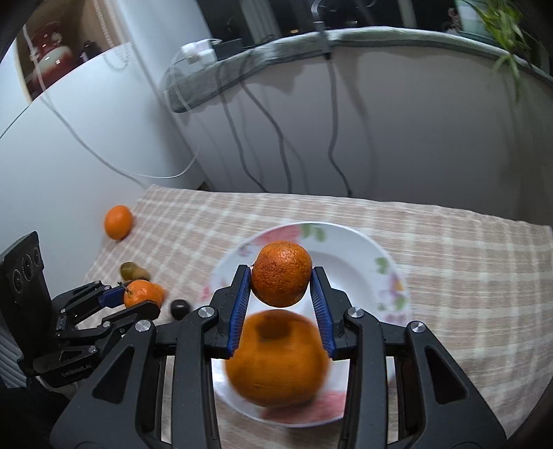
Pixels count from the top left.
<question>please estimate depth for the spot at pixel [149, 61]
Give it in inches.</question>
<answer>14.8 in</answer>
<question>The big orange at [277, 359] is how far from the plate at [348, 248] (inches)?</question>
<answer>4.5 in</answer>
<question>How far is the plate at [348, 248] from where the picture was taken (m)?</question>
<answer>0.180 m</answer>
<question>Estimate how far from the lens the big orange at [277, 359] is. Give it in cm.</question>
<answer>10.1 cm</answer>
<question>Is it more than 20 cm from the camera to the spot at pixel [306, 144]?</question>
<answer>yes</answer>
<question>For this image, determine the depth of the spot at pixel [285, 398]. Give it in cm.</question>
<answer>9.0 cm</answer>
